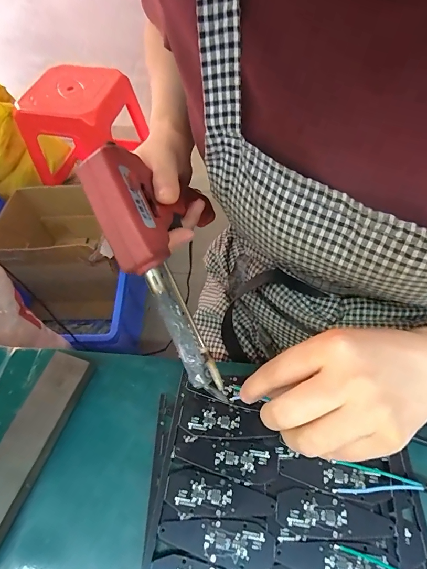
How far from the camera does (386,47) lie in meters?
0.165

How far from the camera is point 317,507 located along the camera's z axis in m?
0.202

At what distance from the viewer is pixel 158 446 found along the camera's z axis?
0.229 m

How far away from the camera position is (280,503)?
20.5cm

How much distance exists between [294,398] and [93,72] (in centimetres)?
119.5

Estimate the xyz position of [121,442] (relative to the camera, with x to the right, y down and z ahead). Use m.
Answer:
(-0.064, 0.111, 0.233)

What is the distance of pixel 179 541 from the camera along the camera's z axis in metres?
0.198

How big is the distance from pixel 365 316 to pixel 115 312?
639 millimetres

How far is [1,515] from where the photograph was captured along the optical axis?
203mm

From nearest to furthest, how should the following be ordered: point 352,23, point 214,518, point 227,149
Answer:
point 352,23
point 214,518
point 227,149

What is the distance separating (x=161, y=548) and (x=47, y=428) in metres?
0.106

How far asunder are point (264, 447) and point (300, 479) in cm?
2.8

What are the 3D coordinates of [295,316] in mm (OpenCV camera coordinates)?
(80, 32, 328)

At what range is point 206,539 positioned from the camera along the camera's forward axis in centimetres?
19.6

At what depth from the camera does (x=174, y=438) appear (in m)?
0.227

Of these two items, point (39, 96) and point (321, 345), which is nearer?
point (321, 345)

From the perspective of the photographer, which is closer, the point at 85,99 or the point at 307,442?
the point at 307,442

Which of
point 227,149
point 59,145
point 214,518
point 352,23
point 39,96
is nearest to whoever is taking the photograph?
point 352,23

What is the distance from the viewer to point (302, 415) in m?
0.181

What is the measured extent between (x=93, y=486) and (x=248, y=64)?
0.285 m

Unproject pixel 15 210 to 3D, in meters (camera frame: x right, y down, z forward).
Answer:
(-0.611, -0.227, 1.027)

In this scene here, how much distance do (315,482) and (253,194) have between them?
191 millimetres

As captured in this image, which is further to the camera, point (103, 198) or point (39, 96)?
point (39, 96)
